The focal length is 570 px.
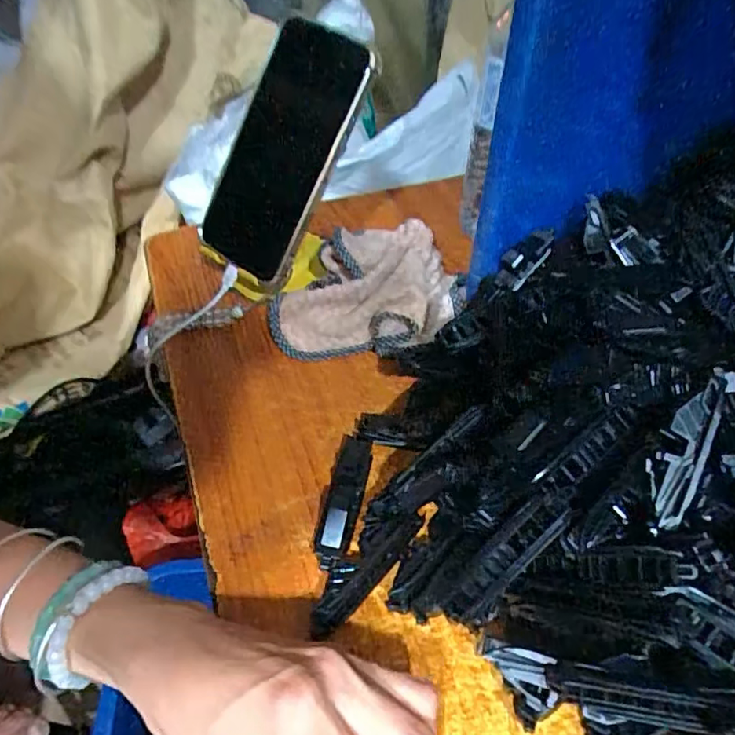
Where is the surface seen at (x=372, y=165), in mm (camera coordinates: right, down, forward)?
(6, -252, 713)

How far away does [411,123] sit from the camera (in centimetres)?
71.9

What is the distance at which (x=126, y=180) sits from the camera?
89.3 centimetres

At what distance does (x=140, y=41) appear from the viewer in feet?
2.358

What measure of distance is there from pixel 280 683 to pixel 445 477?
128mm

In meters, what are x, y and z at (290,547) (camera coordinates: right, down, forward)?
(-0.042, 0.098, 0.311)

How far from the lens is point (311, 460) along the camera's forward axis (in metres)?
0.349

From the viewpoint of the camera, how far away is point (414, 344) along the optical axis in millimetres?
391

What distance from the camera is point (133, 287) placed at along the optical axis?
746 mm

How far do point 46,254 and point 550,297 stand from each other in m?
0.760

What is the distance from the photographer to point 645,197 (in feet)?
1.357

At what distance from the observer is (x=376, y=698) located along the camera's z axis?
0.221m

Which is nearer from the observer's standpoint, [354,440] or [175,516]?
[354,440]

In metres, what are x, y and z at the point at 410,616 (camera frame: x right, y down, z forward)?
(0.021, 0.125, 0.286)

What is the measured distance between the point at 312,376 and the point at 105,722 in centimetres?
35.7

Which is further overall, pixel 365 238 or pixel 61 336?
pixel 61 336

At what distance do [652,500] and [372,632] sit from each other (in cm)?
14.7

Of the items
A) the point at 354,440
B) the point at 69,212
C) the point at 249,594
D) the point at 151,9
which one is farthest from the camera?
the point at 69,212

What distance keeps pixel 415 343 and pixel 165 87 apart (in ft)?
2.094

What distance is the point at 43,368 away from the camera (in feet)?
2.467

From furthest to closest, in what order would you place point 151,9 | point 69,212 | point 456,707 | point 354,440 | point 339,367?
point 69,212, point 151,9, point 339,367, point 354,440, point 456,707

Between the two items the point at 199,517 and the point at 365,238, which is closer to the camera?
the point at 199,517

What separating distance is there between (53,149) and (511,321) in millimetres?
714
